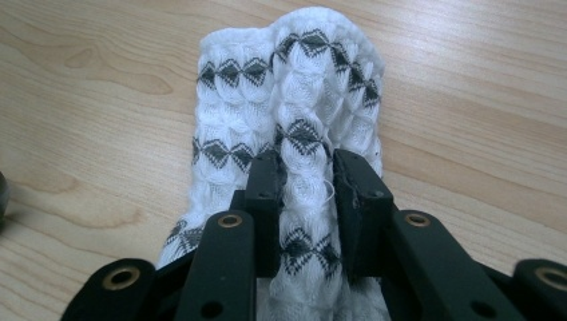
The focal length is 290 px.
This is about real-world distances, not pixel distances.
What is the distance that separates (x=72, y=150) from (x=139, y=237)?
5.5 centimetres

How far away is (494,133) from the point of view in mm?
123

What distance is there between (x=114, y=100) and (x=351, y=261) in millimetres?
130

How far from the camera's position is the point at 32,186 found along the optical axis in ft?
0.40

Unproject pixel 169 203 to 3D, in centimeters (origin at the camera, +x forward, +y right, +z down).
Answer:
(11.6, -4.6, 1.8)

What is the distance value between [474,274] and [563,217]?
0.09 m

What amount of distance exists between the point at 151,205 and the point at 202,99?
0.156ft

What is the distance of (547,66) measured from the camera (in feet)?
0.44

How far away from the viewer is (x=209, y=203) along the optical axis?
0.317ft

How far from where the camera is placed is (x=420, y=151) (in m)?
0.12

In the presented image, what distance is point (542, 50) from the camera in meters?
0.14

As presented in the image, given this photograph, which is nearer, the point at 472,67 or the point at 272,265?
the point at 272,265

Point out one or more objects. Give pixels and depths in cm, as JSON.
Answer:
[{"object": "white patterned cloth", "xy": [294, 86], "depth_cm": 8.9}]

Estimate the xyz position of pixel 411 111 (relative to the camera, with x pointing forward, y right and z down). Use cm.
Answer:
(12.9, 5.7, -2.2)

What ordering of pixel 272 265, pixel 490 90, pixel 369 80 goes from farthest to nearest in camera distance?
1. pixel 490 90
2. pixel 369 80
3. pixel 272 265

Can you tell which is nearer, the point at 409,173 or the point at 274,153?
the point at 274,153

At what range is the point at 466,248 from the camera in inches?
4.13

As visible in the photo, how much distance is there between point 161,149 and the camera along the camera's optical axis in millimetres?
127
